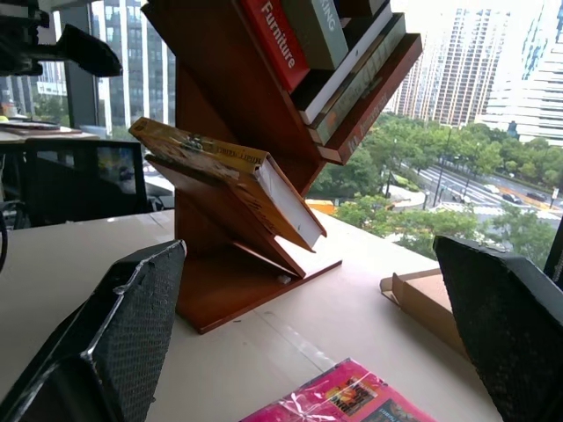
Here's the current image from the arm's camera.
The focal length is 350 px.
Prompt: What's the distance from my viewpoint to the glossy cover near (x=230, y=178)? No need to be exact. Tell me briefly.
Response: The z-distance from the camera to the glossy cover near (x=230, y=178) is 0.32 m.

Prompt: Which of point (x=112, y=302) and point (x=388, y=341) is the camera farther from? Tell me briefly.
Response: Depth comparison of point (x=112, y=302) and point (x=388, y=341): the farther is point (x=388, y=341).

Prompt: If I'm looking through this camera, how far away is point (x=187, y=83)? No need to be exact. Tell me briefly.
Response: From where the picture was taken, point (x=187, y=83) is about 0.41 m away.

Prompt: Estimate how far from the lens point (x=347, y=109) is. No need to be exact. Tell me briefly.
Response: The camera is separated from point (x=347, y=109) by 0.36 m.

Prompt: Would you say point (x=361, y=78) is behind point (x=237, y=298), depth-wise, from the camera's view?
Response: no

